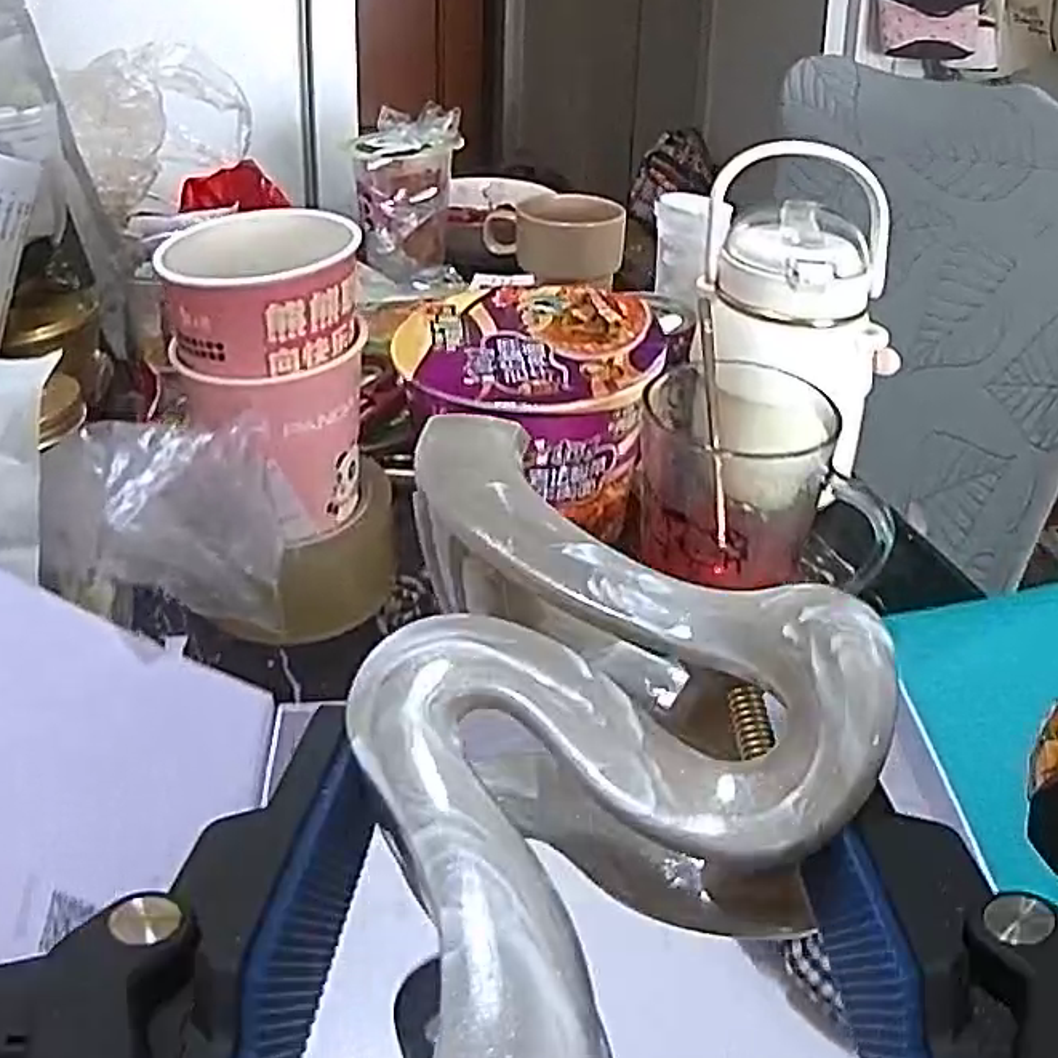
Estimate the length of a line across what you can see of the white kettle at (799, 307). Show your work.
Physical size ≈ 8.5 cm
Opposite edges: (706, 314), (870, 303)
Size in pixels = sqrt((870 - 706)^2 + (314 - 303)^2) = 164 px
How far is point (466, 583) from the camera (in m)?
0.135
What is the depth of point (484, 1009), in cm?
7.9
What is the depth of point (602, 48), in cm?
309.6
